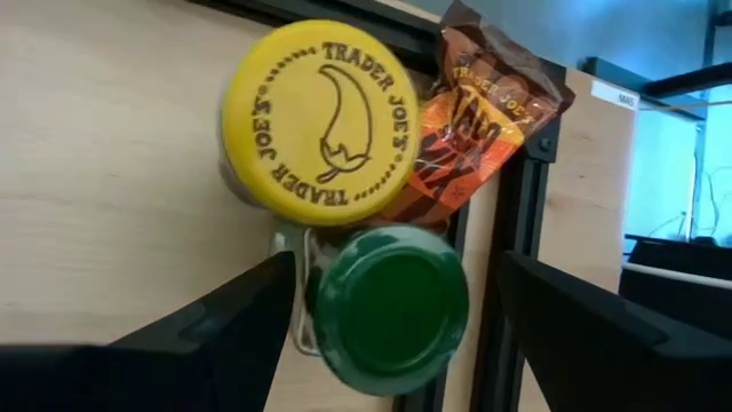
- For a time-of-flight sensor at the lens, would the red-orange packet near (480, 109) or the green-lidded jar near (391, 304) return its echo later? Answer the red-orange packet near (480, 109) or the green-lidded jar near (391, 304).
= the red-orange packet
- If the black frame rail near (517, 229) got shoved away from the yellow-lidded jar near (319, 119), would it move to the right from the camera's view?
= yes
- Would moving the yellow-lidded jar near (319, 119) leftward in the camera view bring it horizontally closer to the red-orange packet near (480, 109)?
= no
- Would a hand coming straight in from the left edge of the frame pass the black frame rail near (517, 229)'s horizontal position before reaching the green-lidded jar near (391, 304)'s?
= no
- In OpenGL-style texture coordinates with v = 0 at the bottom of the image, which has the smaller v, the black frame rail near (517, 229) or the green-lidded jar near (391, 304)?
= the green-lidded jar
